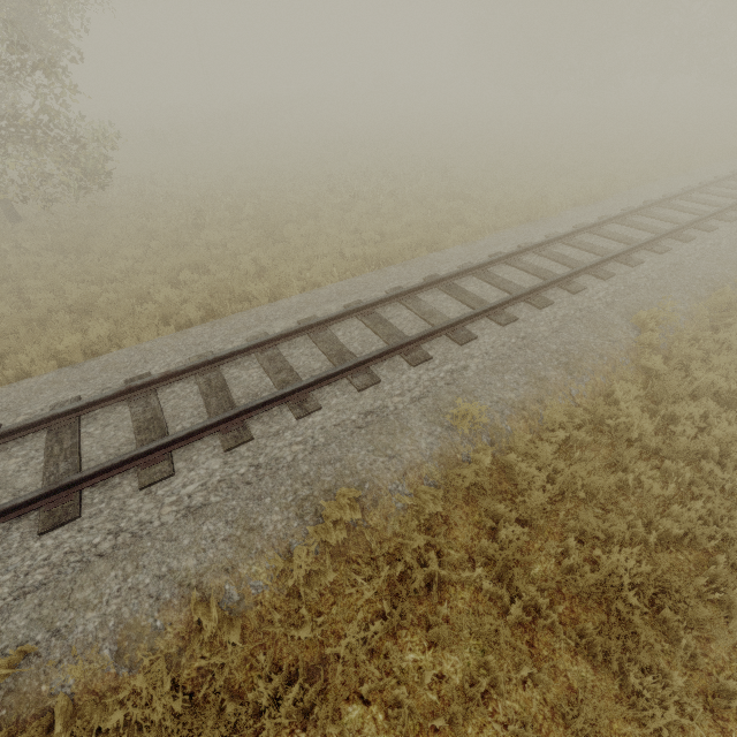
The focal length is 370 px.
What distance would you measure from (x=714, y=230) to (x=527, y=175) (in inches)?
335

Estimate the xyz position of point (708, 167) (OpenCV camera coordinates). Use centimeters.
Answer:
(1477, -872, 1599)

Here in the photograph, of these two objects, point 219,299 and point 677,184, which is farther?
point 677,184

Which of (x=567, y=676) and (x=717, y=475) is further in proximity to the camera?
(x=717, y=475)

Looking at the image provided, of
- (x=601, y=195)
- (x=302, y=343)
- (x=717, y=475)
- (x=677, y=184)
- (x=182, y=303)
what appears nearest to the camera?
(x=717, y=475)

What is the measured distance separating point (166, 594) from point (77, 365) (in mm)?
5334

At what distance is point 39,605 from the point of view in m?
3.88

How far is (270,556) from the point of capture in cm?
426

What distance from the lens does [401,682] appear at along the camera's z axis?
12.1 ft

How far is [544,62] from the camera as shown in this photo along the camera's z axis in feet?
105

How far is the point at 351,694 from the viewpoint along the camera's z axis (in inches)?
143

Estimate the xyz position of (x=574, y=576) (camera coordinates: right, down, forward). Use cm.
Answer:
(219, 221, 392)

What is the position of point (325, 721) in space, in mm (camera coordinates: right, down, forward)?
(-387, 3162, 3301)

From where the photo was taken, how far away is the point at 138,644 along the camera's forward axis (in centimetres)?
371

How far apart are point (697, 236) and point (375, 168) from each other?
44.1 feet

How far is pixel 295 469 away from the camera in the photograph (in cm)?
504

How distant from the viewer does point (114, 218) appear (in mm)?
14891

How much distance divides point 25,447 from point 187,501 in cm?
283

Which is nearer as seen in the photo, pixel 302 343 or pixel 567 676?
pixel 567 676

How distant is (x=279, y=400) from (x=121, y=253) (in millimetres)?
9954

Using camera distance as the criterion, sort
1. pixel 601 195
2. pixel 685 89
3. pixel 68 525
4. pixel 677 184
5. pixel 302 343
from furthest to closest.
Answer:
pixel 685 89 → pixel 677 184 → pixel 601 195 → pixel 302 343 → pixel 68 525

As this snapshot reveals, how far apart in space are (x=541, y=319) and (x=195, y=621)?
23.9 feet

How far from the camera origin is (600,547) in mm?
4582
